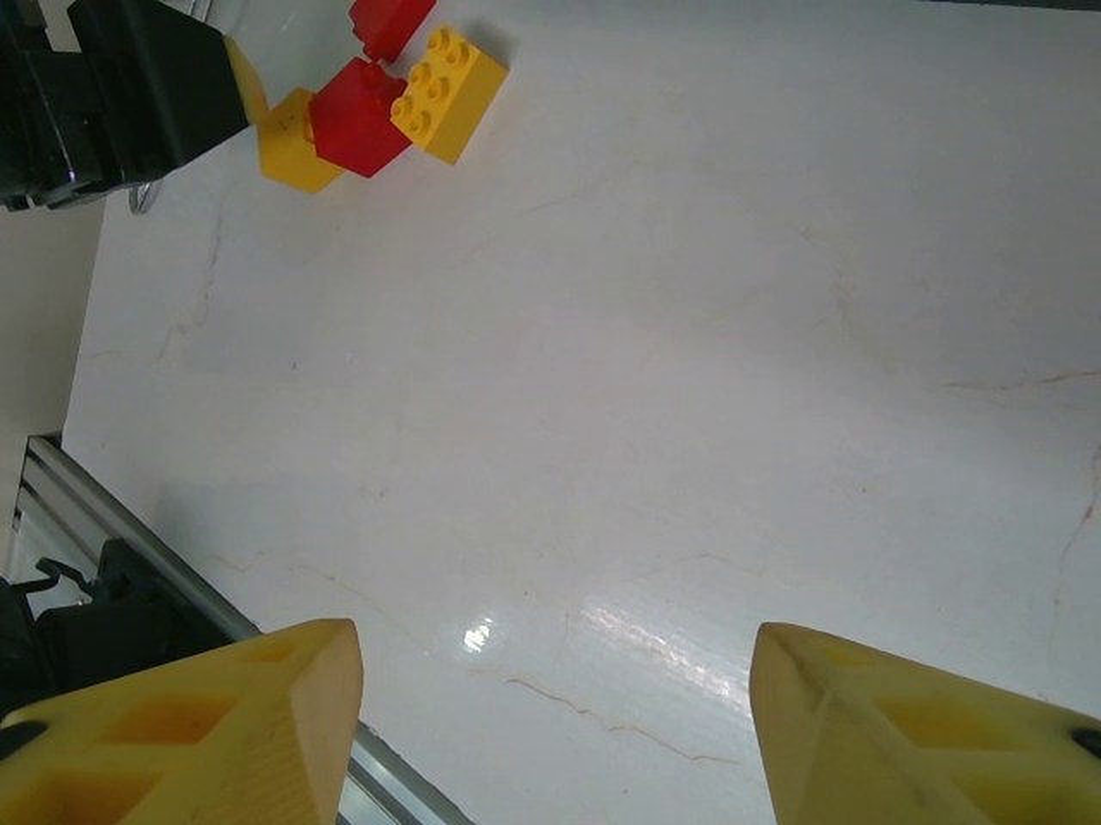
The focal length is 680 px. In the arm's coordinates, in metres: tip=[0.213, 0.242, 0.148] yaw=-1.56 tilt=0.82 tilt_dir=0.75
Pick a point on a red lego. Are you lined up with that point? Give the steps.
Red lego: at (356, 138)
Going straight down, the gripper lands at: (819, 563)
Gap right in the picture ≈ -0.195 m
Gap up in the picture ≈ 0.185 m
Picture right, in the arm's axes = (cos(yaw), sin(yaw)) = (cos(-1.56), sin(-1.56)) = (0.011, -1.000)
Picture up, in the arm's axes = (-sin(yaw), cos(yaw)) = (1.000, 0.011)
Move = gap right × picture right + gap up × picture up = -0.195 × (0.011, -1.000) + 0.185 × (1.000, 0.011) = (0.183, 0.197) m
New position = tip + move = (0.213, 0.242) + (0.183, 0.197) = (0.396, 0.439) m
Distance to move = √(0.183² + 0.197²) = 0.269 m
Lined up (within 0.02 m)? 0.269 ≥ 0.02, so no
